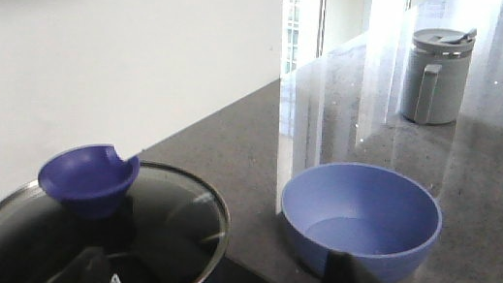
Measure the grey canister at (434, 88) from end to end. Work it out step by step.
Physical size ≈ 14.2 cm
Edge pixels: (429, 123), (445, 29)
Apparent size = √((445 - 429)² + (123 - 29)²) = 95 px
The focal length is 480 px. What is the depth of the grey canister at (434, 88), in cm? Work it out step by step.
Depth = focal length × physical size / apparent size = 480 × 14.2 / 95 = 71.7 cm
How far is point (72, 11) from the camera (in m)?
0.536
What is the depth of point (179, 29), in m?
0.671
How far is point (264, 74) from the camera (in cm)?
87.2
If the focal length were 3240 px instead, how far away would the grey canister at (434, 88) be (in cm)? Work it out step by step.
Depth = focal length × physical size / apparent size = 3240 × 14.2 / 95 = 484.3 cm
